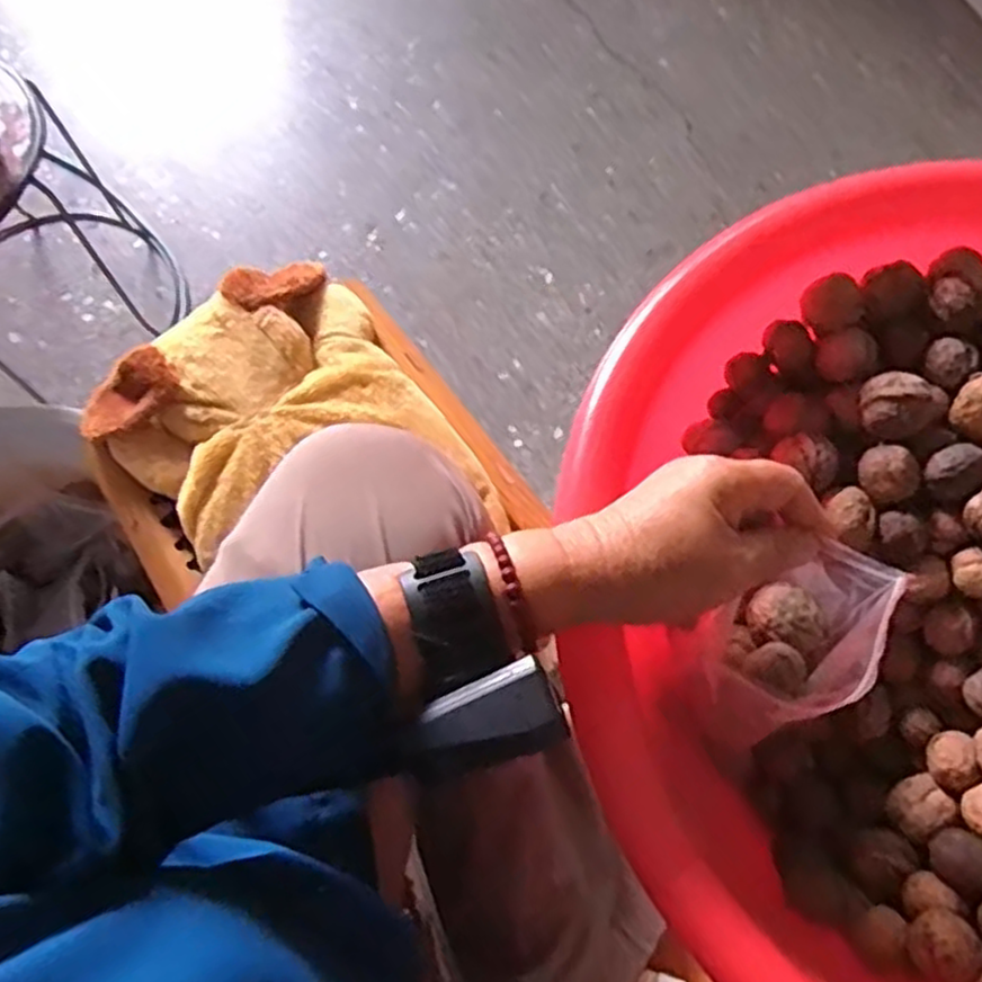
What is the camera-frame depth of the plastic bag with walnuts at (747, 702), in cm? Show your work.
Edges: (691, 707), (908, 578)
Actual size parallel to the image plane ≈ 13.5 cm
Size in pixels = √((908 - 691)² + (707 - 578)²) = 252 px
Focal length ≈ 810 px
Depth = focal length × actual size / size in pixels = 810 × 13.5 / 252 = 43.4 cm
